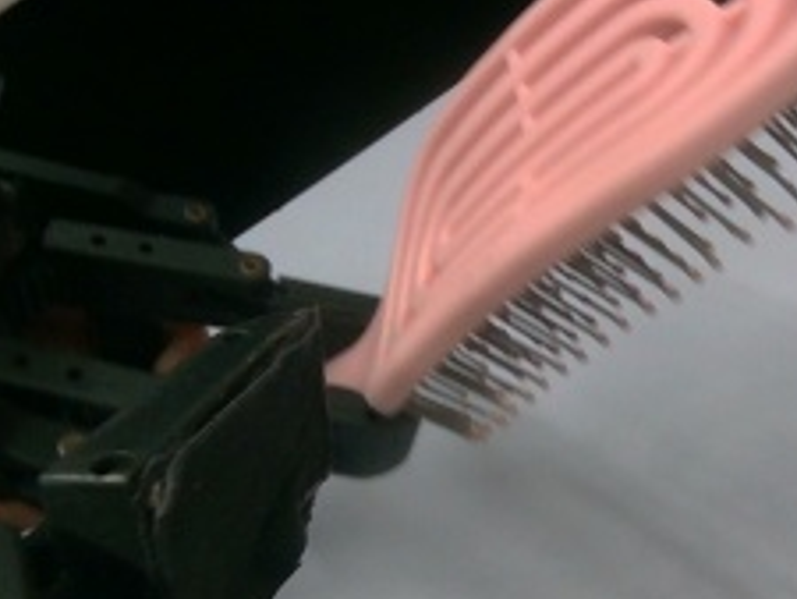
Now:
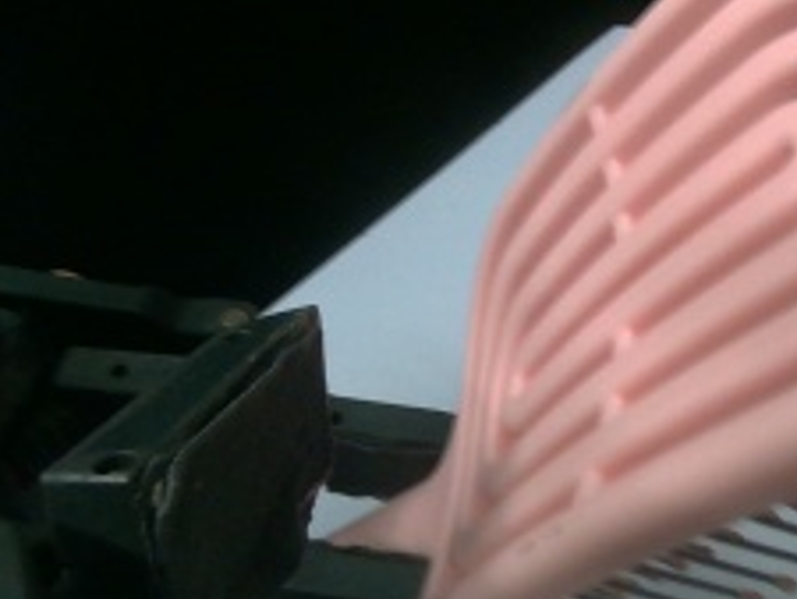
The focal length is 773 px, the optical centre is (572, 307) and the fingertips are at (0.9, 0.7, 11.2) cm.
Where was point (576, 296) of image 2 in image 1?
[492, 173]
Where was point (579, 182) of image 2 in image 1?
[498, 100]
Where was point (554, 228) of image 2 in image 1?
[478, 131]
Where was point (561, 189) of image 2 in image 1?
[484, 105]
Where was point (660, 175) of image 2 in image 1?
[554, 90]
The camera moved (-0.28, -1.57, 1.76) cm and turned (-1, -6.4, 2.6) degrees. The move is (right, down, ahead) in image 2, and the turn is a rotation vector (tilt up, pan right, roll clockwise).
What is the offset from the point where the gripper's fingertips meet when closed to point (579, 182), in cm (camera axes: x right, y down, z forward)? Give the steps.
Same point in image 1: (498, 100)
Lens distortion: small
With the camera's turn undone = (498, 100) rotated by (1, 6.4, -2.6) degrees = (575, 88)
Shift in y = 88 - 182 = -94 px
Pixels from centre = 88 - 307 = -219 px
Depth = (focal length × move down - pixels from centre × move ahead) / shift = (773 × (-1.57) - (-219) × 1.76) / (-94) = (-1213.61 - (-385.44)) / (-94) = -828.17 / (-94) = 8.8 cm
Right of the camera = (x - centre x) × depth / focal length = (579 - 572) × 8.8 / 773 = 0.1 cm
Down from the camera = (y - centre y) × depth / focal length = (182 - 307) × 8.8 / 773 = -1.4 cm
From the fingertips = (right, down, depth) - fingertips = (0.1, -1.4, 8.8) - (0.9, 0.7, 11.2) = (-0.8, -2.1, -2.4) cm
Between the fingers? no
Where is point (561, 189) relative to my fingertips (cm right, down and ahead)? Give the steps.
Same point in image 1: (484, 105)
Lens distortion: small
With the camera's turn undone = (484, 105) rotated by (1, 6.4, -2.6) degrees = (561, 94)
Shift in y = 94 - 189 = -95 px
Pixels from centre = 94 - 307 = -213 px
Depth = (focal length × move down - pixels from centre × move ahead) / shift = (773 × (-1.57) - (-213) × 1.76) / (-95) = (-1213.61 - (-374.88)) / (-95) = -838.73 / (-95) = 8.8 cm
Right of the camera = (x - centre x) × depth / focal length = (561 - 572) × 8.8 / 773 = -0.1 cm
Down from the camera = (y - centre y) × depth / focal length = (189 - 307) × 8.8 / 773 = -1.3 cm
From the fingertips = (right, down, depth) - fingertips = (-0.1, -1.3, 8.8) - (0.9, 0.7, 11.2) = (-1.0, -2.0, -2.4) cm
Between the fingers? no
